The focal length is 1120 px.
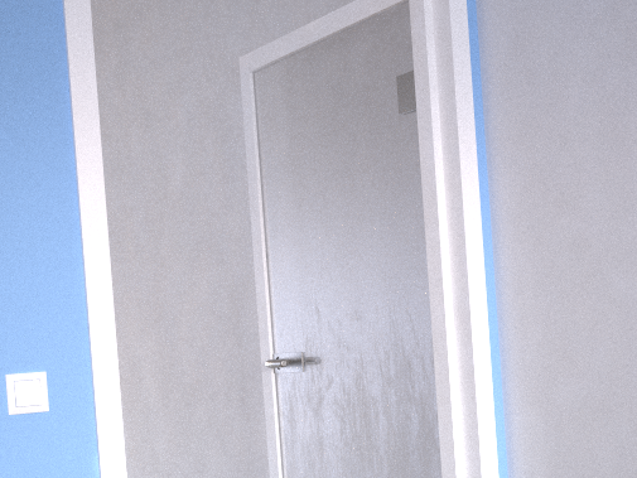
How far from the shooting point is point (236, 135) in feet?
13.5

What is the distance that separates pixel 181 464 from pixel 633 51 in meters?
2.88

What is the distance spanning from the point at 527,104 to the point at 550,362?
0.63 meters

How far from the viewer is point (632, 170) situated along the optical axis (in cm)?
244

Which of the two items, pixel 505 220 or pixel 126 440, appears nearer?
pixel 505 220

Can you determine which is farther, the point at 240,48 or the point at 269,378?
the point at 240,48

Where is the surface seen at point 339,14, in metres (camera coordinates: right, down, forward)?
(0.06, -0.62, 3.21)

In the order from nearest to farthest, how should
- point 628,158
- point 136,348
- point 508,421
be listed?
point 628,158
point 508,421
point 136,348

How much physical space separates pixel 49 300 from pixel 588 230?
1.20 metres

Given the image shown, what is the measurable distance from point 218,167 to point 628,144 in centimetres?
209

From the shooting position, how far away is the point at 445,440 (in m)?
2.83

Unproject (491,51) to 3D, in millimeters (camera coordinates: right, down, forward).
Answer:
(435, -468, 2860)

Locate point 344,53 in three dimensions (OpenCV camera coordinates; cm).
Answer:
(8, -51, 321)

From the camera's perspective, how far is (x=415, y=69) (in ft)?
9.62

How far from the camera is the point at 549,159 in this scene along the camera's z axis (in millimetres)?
2670

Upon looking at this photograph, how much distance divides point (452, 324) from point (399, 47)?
0.75 metres

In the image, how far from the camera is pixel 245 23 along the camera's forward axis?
4.04 meters

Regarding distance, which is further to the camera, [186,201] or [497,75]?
[186,201]

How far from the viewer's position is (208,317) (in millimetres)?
4371

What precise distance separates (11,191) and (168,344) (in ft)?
8.28

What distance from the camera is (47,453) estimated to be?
223cm

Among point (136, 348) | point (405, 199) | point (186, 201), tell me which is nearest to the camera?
point (405, 199)

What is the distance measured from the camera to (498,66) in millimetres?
2833
